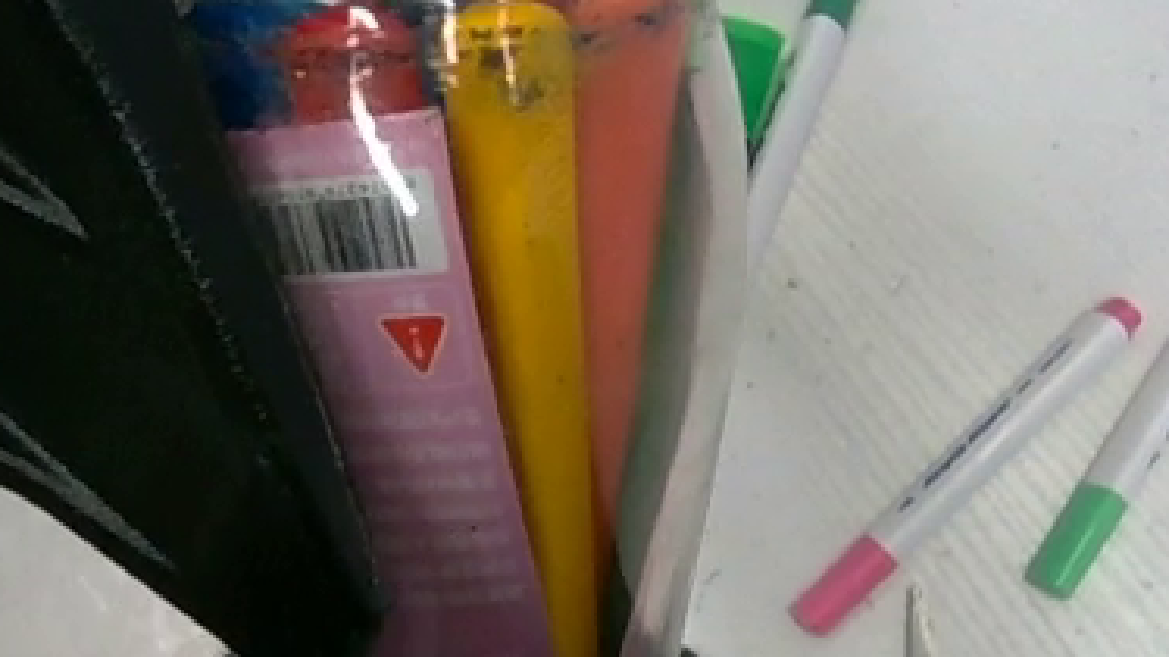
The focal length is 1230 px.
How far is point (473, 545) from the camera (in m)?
0.09
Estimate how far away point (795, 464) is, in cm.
35.4
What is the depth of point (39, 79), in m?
0.07
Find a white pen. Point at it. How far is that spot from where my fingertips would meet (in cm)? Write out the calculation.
Where the fingertips would meet: at (459, 643), depth ≈ 14.9 cm
White pen: at (1083, 351), depth ≈ 32.9 cm
Ahead = object depth − fingertip depth = 32.9 − 14.9 = 18.0 cm
Right of the fingertips ≈ 16.6 cm
Down from the fingertips ≈ -5.6 cm
Distance = √(ahead² + right² + down²) = √(18.0² + 16.6² + (-5.6)²) = 25.1 cm
